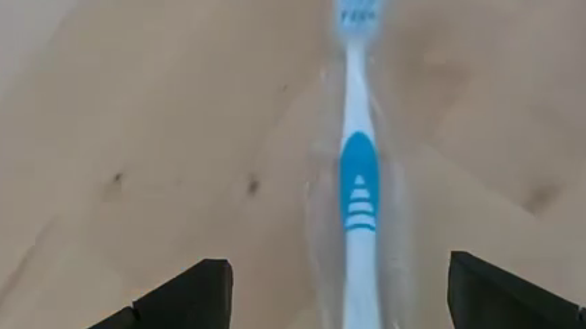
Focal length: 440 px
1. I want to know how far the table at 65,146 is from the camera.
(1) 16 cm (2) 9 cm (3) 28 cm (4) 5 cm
1
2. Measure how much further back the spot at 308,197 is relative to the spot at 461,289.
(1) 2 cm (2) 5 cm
2
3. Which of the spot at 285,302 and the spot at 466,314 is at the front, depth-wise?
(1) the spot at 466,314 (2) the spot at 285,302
1
